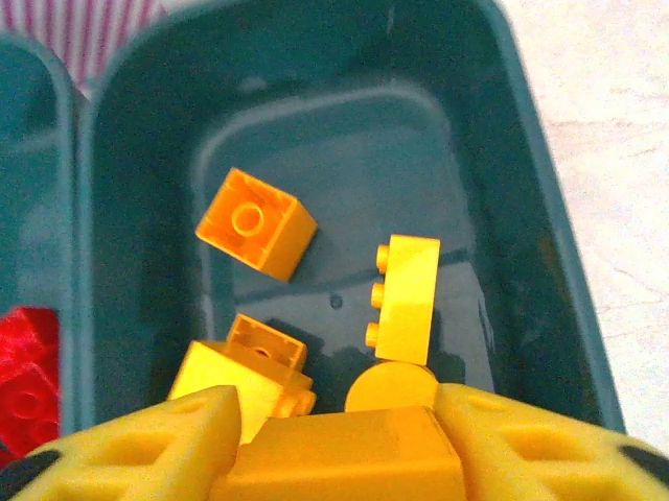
- Which one is farther, camera-wise: the orange brick at (345,464) or the spot at pixel (348,117)?
- the spot at pixel (348,117)
- Find the distance between the spot at pixel (594,273) and the camera. Report lengths in m.
- 0.18 m
- How much distance separates the camera from the spot at pixel (591,118)? Report lengths in m.
- 0.19 m
- Tell me whether the spot at pixel (349,99) is closer to the camera than the spot at pixel (157,361). (Y/N)
- N
- So how far away from us is the spot at pixel (324,184) in this picture? Report lengths in m.
- 0.21 m
- Report the point-to-point distance between the spot at pixel (591,118) and the orange brick at (345,464). Report lengths in m.
- 0.20 m
- Tell me the distance between the camera and the spot at pixel (86,416). Report lengths in m.
- 0.14 m
